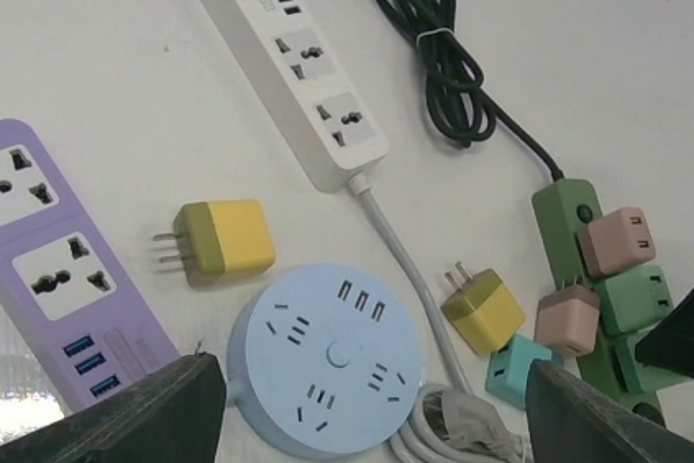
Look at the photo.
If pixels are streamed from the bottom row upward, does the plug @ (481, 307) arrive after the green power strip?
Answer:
No.
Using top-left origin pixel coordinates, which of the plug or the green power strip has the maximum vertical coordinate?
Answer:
The plug.
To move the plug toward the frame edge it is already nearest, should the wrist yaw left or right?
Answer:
Left.
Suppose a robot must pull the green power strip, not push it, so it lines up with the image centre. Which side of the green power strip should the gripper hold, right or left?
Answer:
Left.
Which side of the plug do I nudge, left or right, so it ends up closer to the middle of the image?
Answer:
Right.
